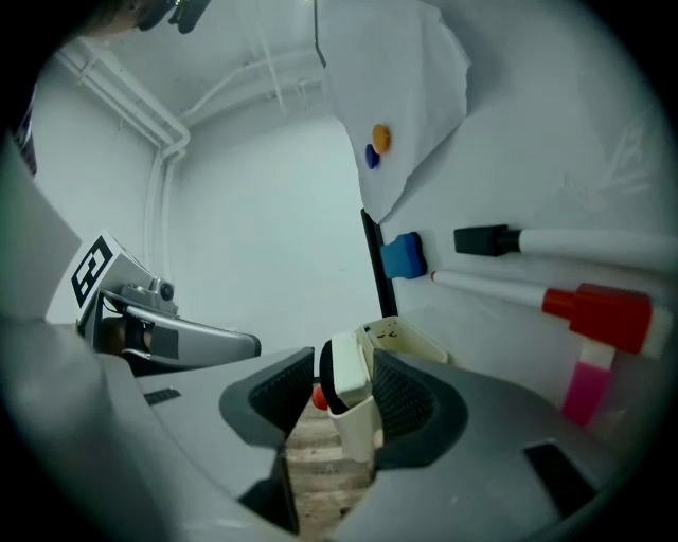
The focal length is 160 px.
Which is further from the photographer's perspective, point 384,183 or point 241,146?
point 241,146

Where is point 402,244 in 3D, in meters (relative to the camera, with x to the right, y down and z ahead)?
(0.053, -0.023, 0.130)

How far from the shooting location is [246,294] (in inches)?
52.73

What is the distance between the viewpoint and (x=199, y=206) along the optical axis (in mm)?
1324

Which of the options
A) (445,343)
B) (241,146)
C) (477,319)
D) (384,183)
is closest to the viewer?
(477,319)

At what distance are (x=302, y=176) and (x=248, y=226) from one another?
69.6cm

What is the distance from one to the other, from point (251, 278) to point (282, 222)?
579mm

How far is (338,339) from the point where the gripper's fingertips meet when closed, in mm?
27

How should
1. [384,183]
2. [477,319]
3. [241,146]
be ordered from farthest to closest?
[241,146] → [384,183] → [477,319]

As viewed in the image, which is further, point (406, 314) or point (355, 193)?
point (355, 193)

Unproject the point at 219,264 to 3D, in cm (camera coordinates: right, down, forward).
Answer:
(-114.5, -6.8, 132.7)

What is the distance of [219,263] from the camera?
1327 mm

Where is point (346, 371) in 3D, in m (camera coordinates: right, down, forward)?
(0.005, 0.067, 0.098)

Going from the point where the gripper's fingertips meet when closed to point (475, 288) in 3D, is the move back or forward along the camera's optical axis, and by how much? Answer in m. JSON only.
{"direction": "back", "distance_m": 0.037}

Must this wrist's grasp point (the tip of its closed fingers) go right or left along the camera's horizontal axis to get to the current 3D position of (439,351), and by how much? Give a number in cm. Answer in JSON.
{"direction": "right", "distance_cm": 9.0}

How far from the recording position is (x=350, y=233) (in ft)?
4.58

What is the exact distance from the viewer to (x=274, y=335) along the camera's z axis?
53.37 inches

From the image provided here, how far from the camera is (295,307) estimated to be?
53.87 inches

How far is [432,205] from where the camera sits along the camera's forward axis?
0.10 meters

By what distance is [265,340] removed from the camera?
4.422 feet

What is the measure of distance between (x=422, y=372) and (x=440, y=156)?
120mm

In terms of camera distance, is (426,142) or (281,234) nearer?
(426,142)

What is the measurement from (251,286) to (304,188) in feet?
3.35

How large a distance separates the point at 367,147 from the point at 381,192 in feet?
0.19

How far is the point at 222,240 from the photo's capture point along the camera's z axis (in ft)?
4.38

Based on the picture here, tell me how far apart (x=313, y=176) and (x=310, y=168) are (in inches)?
3.58

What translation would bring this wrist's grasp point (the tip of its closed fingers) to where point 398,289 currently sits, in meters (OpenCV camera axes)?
(0.081, -0.030, 0.086)
